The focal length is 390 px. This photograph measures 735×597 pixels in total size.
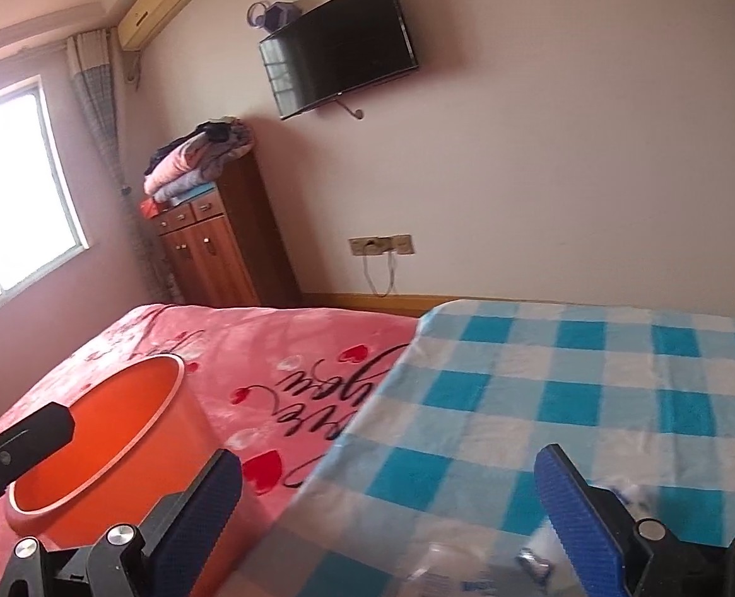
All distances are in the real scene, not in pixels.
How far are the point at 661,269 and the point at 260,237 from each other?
6.213ft

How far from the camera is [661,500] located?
186 mm

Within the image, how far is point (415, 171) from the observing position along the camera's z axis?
1.530 metres

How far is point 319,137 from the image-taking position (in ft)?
5.566

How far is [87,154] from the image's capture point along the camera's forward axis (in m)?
2.042

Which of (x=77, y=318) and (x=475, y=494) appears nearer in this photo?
(x=475, y=494)

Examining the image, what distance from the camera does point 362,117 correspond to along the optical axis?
153.3 cm

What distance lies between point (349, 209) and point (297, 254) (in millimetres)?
494

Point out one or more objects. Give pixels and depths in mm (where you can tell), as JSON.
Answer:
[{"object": "checked cloth", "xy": [641, 382], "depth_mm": 290}, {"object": "bucket", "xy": [105, 451]}, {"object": "small white scrap", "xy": [540, 558], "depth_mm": 174}]

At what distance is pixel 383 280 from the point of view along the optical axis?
6.250 feet

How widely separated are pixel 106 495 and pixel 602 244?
4.914ft

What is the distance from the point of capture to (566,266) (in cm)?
135.2

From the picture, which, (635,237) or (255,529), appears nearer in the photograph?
(255,529)

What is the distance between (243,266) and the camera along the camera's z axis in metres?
1.979

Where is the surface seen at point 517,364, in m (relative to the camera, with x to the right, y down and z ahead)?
(0.154, 0.065, 0.374)

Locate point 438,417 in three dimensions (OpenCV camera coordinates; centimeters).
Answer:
(6.5, 10.9, 34.2)

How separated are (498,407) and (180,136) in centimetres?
264.4

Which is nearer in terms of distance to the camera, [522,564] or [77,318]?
[522,564]
